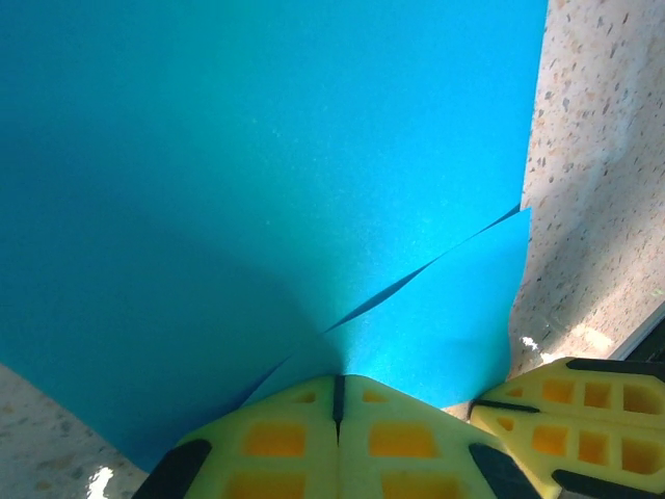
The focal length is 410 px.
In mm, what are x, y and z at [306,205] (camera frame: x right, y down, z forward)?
(-4, -7, 67)

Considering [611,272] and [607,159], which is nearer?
[607,159]

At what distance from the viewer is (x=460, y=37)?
7.0 cm

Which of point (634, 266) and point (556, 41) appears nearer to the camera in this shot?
point (556, 41)

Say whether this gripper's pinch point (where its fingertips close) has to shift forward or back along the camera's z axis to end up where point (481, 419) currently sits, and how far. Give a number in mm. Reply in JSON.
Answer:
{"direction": "forward", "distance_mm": 54}

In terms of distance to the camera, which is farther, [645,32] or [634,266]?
[634,266]

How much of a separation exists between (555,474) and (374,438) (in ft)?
0.285

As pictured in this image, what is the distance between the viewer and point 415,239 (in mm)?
86

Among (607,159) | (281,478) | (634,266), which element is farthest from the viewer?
(634,266)

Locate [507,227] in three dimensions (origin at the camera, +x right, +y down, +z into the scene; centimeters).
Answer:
(4.7, -0.6, 10.7)

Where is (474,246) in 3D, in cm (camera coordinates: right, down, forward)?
(3.6, -0.1, 10.1)

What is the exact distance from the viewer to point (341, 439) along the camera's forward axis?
0.209 ft

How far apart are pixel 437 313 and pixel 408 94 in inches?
2.29

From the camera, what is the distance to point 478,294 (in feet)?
0.372

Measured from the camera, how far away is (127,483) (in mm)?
70

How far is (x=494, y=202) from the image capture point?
9.9cm

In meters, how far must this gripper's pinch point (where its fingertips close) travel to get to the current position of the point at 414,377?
0.030

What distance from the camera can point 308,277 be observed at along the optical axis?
7.4 centimetres

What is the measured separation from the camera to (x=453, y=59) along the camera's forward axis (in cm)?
7.1

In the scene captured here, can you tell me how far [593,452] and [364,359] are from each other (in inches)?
3.52

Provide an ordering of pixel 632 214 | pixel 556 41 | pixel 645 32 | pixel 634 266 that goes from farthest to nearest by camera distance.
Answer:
pixel 634 266 → pixel 632 214 → pixel 645 32 → pixel 556 41

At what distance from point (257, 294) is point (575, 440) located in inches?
4.66

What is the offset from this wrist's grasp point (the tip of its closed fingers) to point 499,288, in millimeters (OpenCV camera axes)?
(48, -22, 27)

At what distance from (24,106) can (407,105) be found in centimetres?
5.4

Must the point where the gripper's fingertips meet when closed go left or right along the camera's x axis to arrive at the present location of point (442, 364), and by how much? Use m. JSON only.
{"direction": "right", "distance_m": 0.031}

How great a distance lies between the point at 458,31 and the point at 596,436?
0.414 feet

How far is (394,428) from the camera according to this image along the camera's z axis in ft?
0.229
